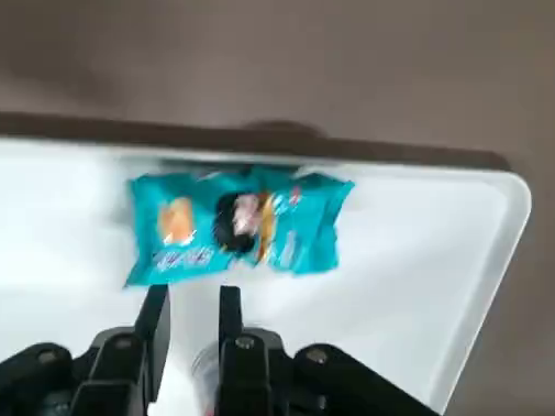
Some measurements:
Up or down relative to the camera picture to get the arm pointing at the chips at (234, 227)?
Answer: up
Can you tell how far the chips at (234, 227) is from the camera (cm)?
Answer: approx. 20.8 cm
So is the chips at (234, 227) left of the fingers, or right of them?
Answer: right
